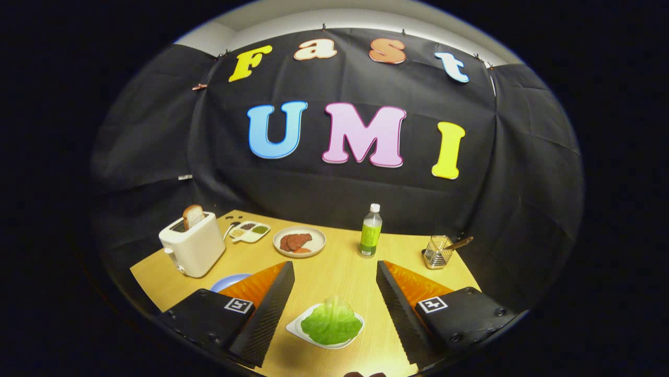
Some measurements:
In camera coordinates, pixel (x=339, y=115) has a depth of 67 cm.
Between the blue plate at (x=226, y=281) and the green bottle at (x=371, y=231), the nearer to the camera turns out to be the blue plate.
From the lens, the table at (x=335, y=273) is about 48 cm away.
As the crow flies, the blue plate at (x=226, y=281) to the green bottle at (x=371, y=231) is 48 cm.
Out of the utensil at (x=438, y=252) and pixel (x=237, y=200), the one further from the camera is pixel (x=237, y=200).
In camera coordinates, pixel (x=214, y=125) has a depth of 79 cm.
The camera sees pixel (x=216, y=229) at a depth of 47 cm.
